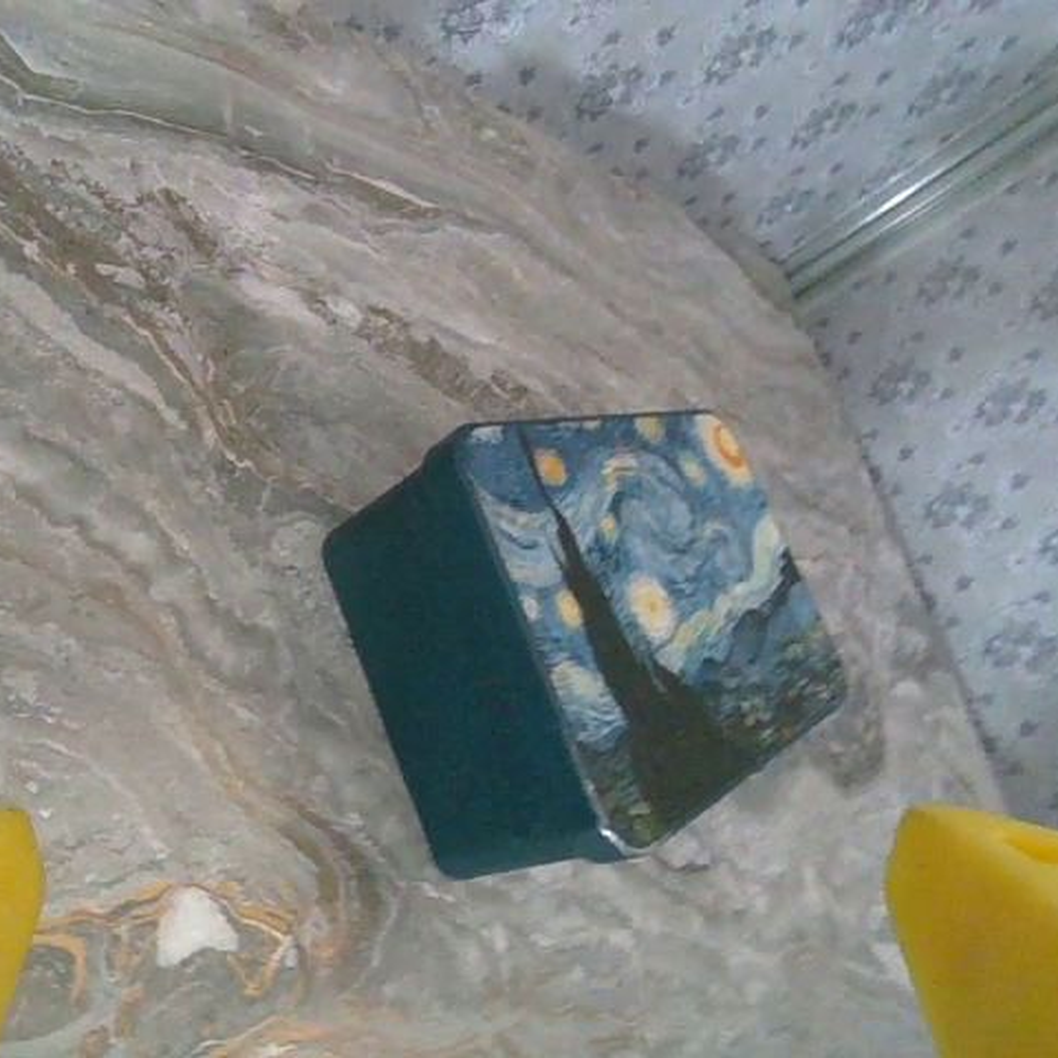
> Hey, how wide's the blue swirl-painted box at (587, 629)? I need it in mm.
Approximately 126 mm.
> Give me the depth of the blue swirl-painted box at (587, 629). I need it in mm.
Approximately 250 mm.
